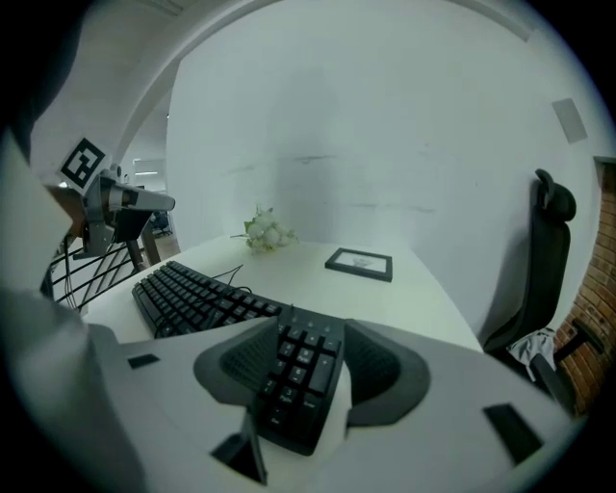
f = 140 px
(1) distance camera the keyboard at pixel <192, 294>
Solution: 0.200m.
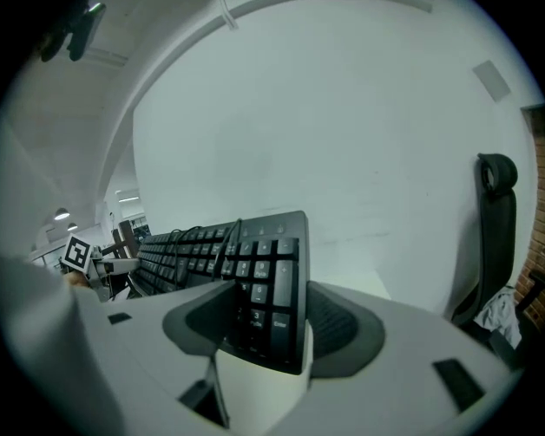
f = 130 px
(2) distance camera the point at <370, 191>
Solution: 0.350m.
